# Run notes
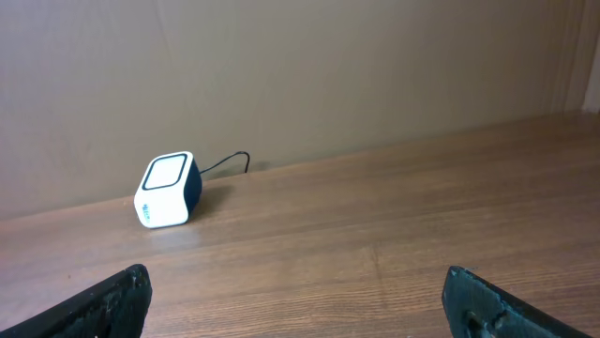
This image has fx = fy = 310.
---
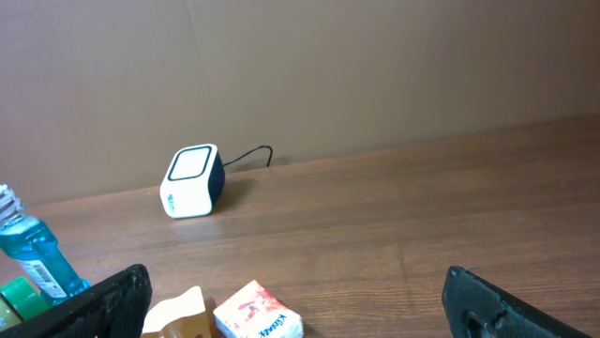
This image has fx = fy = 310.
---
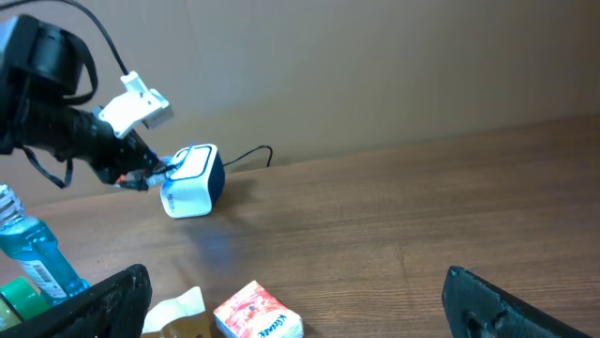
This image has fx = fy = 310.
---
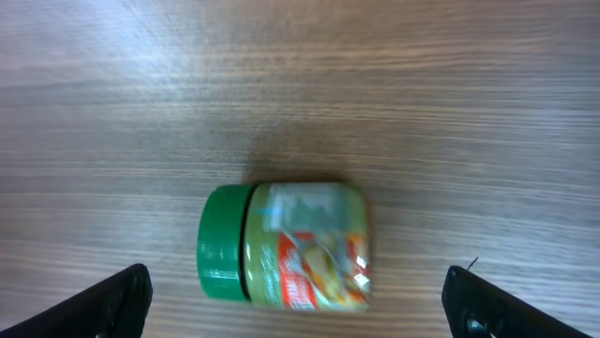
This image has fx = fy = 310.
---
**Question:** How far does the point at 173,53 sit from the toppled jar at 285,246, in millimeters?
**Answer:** 132 mm.

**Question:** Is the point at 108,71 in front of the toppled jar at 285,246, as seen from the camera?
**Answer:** No.

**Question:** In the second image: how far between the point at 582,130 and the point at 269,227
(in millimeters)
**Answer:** 557 mm.

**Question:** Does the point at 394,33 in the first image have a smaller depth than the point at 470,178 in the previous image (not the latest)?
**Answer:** No.

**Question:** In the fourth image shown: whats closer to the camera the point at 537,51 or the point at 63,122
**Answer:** The point at 537,51.

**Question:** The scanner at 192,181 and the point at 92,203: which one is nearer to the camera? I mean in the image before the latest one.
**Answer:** The scanner at 192,181.

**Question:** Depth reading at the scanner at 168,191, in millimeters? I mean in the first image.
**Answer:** 497 mm.

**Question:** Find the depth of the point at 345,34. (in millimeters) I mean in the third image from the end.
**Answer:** 535 mm.

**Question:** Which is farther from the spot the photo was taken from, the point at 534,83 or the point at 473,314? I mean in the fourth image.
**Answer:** The point at 534,83.

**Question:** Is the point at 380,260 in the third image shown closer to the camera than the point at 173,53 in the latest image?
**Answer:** No.

